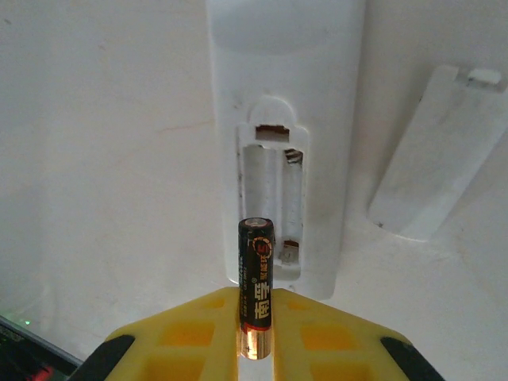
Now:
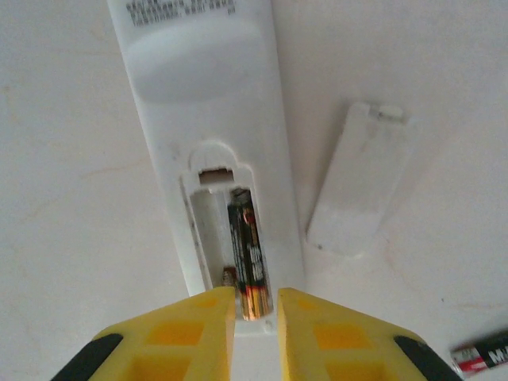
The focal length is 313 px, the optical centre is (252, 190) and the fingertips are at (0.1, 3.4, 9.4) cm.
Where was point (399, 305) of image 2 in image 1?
[467, 302]
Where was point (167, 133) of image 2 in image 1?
[233, 81]
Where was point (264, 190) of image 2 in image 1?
[317, 155]
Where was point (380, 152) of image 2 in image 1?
[465, 124]
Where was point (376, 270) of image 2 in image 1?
[444, 259]
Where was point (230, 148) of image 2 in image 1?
[291, 106]
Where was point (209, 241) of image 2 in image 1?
[253, 197]
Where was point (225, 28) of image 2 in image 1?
out of view
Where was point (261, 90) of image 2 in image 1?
[337, 50]
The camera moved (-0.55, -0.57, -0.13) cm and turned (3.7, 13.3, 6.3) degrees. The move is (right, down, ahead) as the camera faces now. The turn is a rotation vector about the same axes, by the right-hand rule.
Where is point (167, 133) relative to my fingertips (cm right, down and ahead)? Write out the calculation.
Same point in image 1: (233, 81)
Lens distortion: too large to triangulate
Depth ≈ 10.1 cm
Right of the camera = (x - centre x) × depth / focal length = (167 - 252) × 10.1 / 313 = -2.7 cm
Down from the camera = (y - centre y) × depth / focal length = (133 - 190) × 10.1 / 313 = -1.8 cm
From the fingertips = (right, down, depth) - fingertips = (-2.7, -1.8, 10.1) - (0.1, 3.4, 9.4) = (-2.8, -5.2, 0.7) cm
Would closing now pinch that exact spot? no
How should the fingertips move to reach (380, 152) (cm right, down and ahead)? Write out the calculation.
Same point in image 1: (465, 124)
Lens distortion: small
With the camera's turn undone = (465, 124) rotated by (-3.7, -13.3, -6.3) degrees = (364, 135)
Parallax in y = 135 - 152 = -17 px
Pixels from centre = 135 - 190 = -55 px
Depth = (focal length × move down - pixels from centre × move ahead) / parallax = (313 × (-0.57) - (-55) × (-0.13)) / (-17) = (-178.41 - 7.15) / (-17) = -185.56 / (-17) = 10.9 cm
Right of the camera = (x - centre x) × depth / focal length = (380 - 252) × 10.9 / 313 = 4.5 cm
Down from the camera = (y - centre y) × depth / focal length = (152 - 190) × 10.9 / 313 = -1.3 cm
From the fingertips = (right, down, depth) - fingertips = (4.5, -1.3, 10.9) - (0.1, 3.4, 9.4) = (4.4, -4.7, 1.5) cm
Would closing now pinch that exact spot? no
